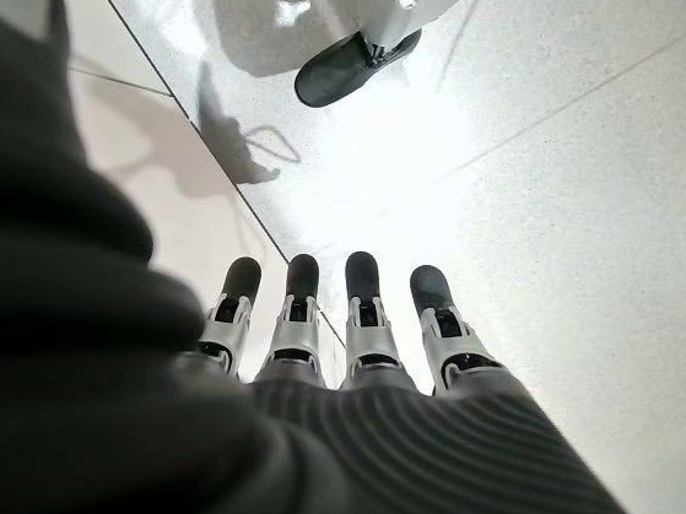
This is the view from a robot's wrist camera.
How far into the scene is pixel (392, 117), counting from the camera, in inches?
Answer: About 21.9 inches.
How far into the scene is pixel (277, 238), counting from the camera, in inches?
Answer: About 23.6 inches.
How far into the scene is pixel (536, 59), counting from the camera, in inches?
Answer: About 21.4 inches.
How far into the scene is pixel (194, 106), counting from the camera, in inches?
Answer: About 20.9 inches.
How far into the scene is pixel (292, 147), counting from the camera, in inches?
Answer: About 22.0 inches.
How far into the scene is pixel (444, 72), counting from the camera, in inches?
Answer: About 21.4 inches.
